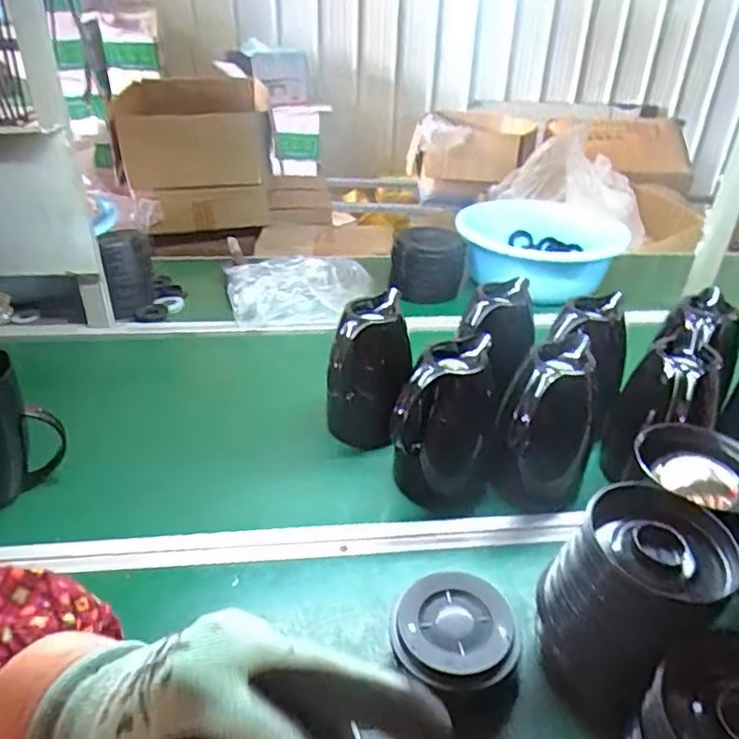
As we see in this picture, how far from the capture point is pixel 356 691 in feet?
0.755

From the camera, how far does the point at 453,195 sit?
2.714 meters

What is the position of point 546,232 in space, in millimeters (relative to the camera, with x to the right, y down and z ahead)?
(433, -335, 1470)

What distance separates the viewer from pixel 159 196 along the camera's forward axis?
5.457 feet

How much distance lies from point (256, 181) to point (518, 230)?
84.5 centimetres

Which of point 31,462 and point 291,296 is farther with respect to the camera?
point 291,296

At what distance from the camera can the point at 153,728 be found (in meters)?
0.215

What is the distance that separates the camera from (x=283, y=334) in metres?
1.149

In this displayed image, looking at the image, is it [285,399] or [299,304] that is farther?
[299,304]

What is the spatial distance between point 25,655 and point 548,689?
1.586ft

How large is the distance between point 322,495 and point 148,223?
1211 millimetres

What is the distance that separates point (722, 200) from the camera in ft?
3.819

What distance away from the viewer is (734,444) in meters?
0.594

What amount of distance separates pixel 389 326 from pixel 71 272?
0.599 m

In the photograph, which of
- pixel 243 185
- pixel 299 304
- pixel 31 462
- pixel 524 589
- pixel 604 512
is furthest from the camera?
pixel 243 185

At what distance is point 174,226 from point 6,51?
615 millimetres

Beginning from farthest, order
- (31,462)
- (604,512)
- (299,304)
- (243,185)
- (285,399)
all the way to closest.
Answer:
1. (243,185)
2. (299,304)
3. (285,399)
4. (31,462)
5. (604,512)

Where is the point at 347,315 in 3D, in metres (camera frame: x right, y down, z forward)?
(-0.029, -0.072, 0.808)

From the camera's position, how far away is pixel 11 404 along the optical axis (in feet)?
2.372

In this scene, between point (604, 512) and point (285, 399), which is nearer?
point (604, 512)

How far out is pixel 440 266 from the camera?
1.285 m

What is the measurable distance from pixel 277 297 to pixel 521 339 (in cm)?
47.7

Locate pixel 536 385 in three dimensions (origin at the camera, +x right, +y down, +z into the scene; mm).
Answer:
(198, 19, 709)
